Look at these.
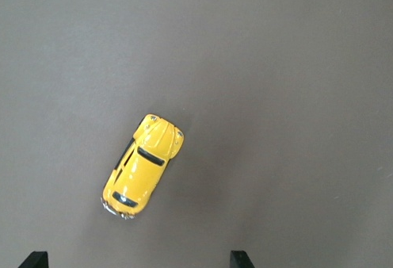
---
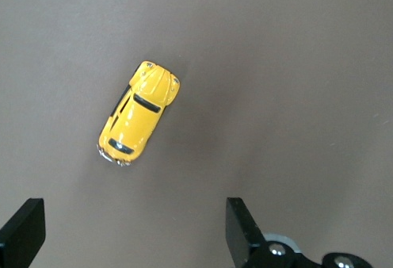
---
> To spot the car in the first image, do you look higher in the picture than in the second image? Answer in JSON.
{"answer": "no"}
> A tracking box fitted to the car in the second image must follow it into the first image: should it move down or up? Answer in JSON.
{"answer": "down"}
